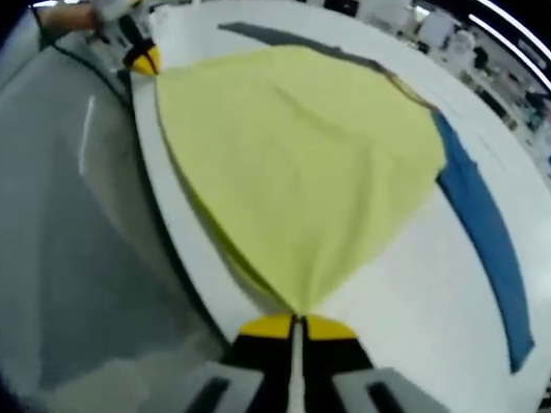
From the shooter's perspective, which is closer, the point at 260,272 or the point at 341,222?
the point at 260,272

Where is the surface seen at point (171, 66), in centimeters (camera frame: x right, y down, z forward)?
(-18.0, -23.4, 28.1)

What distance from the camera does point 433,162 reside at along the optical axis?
0.21m

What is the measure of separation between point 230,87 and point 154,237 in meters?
0.20

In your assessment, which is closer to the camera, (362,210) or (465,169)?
(362,210)

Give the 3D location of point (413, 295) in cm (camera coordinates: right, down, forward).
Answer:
(10.6, 6.9, 13.4)

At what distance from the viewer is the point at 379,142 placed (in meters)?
0.21

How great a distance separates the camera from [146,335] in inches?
4.09

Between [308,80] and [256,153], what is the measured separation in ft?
0.55

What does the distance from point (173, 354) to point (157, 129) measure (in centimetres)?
20.6

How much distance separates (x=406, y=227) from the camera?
0.17m

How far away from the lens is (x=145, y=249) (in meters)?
0.14

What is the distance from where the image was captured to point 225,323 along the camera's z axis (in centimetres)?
11.7

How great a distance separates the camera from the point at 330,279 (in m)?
0.14

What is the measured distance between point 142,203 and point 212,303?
0.10 metres

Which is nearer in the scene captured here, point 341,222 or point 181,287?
point 181,287

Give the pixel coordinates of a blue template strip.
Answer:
(487,235)

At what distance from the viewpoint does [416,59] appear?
0.57 meters
